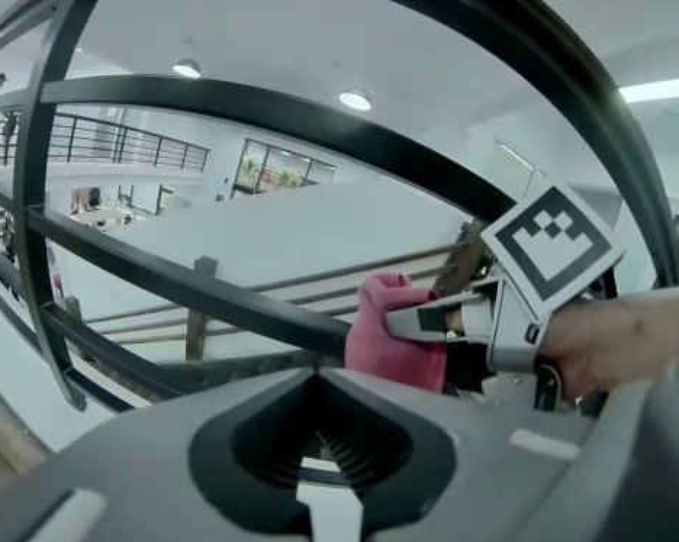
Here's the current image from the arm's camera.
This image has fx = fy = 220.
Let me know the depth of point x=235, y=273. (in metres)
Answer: around 1.609 metres
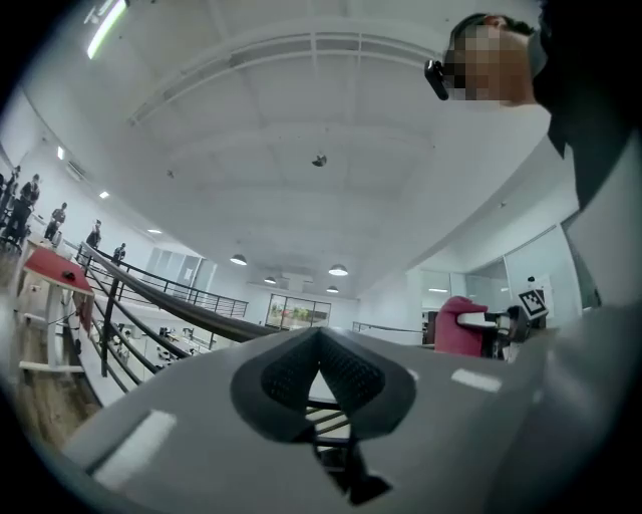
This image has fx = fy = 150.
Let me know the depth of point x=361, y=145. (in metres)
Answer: around 2.011 metres
